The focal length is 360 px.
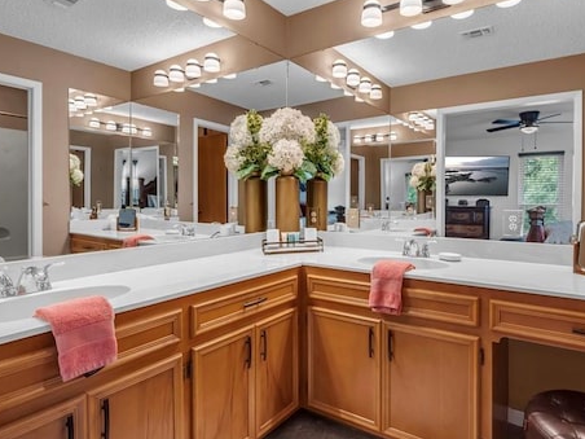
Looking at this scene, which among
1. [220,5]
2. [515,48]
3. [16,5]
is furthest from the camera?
[220,5]

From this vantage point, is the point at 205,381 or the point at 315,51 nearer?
the point at 205,381

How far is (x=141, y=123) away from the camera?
6.69 ft

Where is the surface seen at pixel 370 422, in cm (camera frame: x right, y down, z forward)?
(41, 103, 185)

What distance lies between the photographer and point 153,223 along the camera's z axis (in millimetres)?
2098

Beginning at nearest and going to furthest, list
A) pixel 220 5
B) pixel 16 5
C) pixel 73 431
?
pixel 73 431 → pixel 16 5 → pixel 220 5

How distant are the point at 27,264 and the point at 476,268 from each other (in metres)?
2.01

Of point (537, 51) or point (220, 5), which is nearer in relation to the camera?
point (537, 51)

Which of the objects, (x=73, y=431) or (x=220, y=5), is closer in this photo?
(x=73, y=431)

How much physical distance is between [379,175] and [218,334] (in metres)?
1.51

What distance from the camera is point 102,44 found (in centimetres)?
181

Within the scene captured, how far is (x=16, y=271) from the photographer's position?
1565 millimetres

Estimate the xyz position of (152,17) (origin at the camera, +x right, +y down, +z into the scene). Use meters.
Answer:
(-0.75, -1.10, 1.98)

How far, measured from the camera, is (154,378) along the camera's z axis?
4.67ft

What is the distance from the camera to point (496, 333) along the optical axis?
1.45m

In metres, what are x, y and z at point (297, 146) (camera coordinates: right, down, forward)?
(0.04, -0.51, 2.45)

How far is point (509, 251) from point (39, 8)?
2571 mm

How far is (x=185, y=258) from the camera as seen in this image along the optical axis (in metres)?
2.17

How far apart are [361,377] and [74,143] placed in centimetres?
180

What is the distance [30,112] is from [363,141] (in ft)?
6.13

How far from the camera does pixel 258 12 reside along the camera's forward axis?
2438mm

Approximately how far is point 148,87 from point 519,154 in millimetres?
2127

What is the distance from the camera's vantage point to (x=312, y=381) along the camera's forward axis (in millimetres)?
2061
